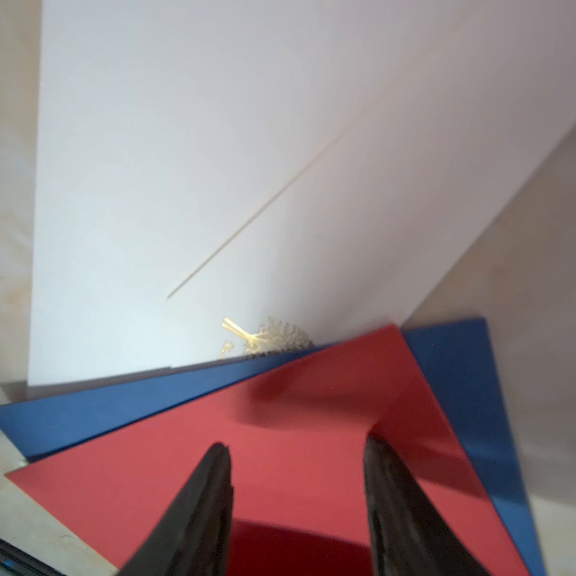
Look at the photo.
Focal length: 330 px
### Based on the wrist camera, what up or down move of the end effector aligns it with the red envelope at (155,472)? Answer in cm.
Down by 5 cm

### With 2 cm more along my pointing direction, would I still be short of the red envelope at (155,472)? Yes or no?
Yes

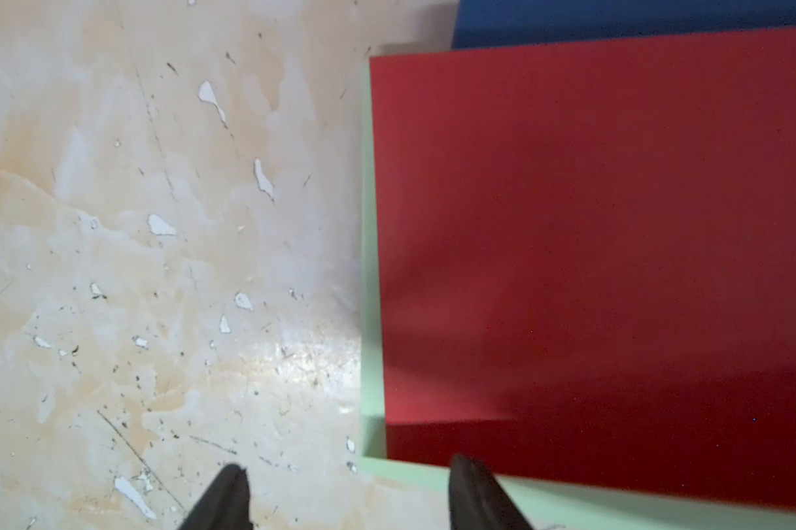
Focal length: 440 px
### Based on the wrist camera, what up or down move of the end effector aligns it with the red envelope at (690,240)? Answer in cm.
Up by 5 cm

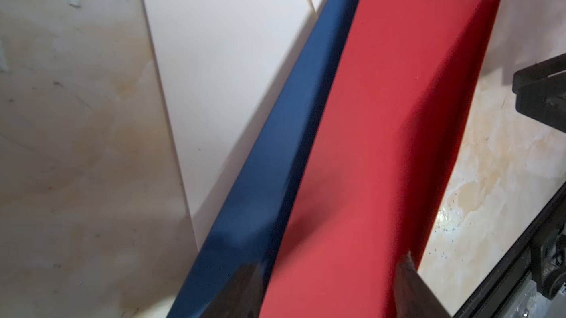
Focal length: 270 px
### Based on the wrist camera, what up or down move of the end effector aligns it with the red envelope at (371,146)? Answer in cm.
Up by 2 cm

